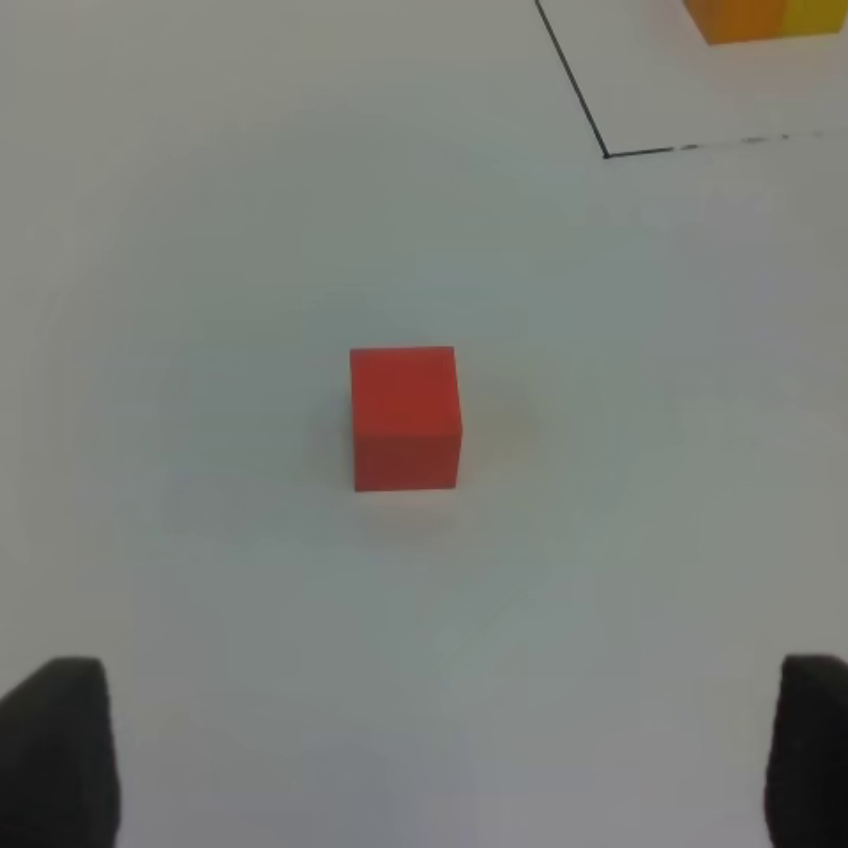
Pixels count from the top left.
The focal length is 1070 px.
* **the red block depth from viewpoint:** 39 centimetres
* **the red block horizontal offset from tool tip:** left 1 centimetre
